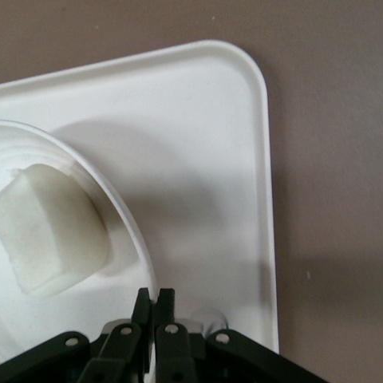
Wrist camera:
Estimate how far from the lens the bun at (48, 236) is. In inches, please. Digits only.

6.6

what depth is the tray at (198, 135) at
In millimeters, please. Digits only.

186

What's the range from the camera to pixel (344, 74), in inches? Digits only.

6.6

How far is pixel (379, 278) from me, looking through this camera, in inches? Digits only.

6.7

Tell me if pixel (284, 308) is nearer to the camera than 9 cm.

No

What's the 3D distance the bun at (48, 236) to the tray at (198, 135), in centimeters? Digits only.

10.4

